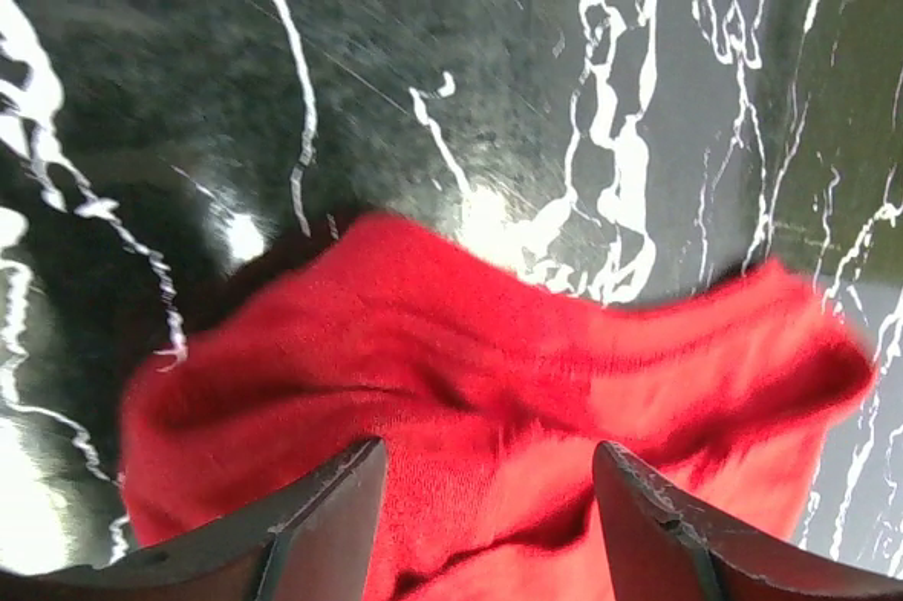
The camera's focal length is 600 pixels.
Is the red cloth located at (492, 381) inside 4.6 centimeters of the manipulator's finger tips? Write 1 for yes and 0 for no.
1
